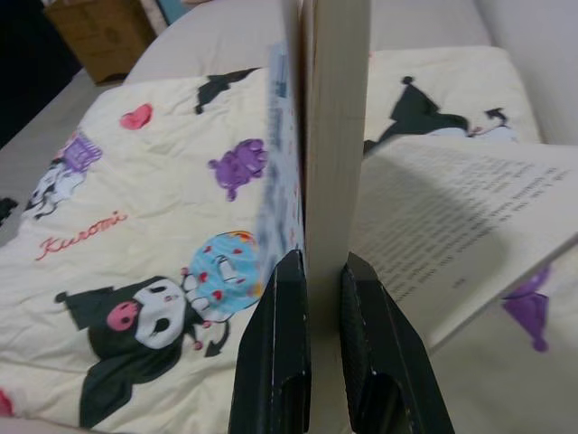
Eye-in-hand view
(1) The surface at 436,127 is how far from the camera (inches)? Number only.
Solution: 21.9
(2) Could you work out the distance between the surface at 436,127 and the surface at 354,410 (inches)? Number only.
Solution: 21.8
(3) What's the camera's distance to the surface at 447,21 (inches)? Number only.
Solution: 32.7
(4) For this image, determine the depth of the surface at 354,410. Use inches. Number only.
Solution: 2.9
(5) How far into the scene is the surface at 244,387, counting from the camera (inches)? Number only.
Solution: 2.6
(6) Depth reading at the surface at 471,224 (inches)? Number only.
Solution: 5.5
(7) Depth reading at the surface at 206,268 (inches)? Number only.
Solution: 19.4
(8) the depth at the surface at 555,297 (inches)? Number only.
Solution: 13.8
